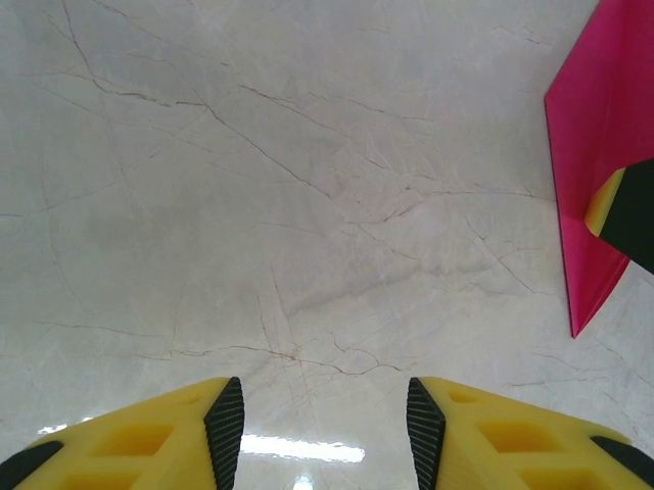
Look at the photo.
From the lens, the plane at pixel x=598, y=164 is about 23 cm away.
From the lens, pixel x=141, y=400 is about 14 cm away.
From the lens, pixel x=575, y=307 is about 22 cm away.
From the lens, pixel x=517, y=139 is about 20 cm away.
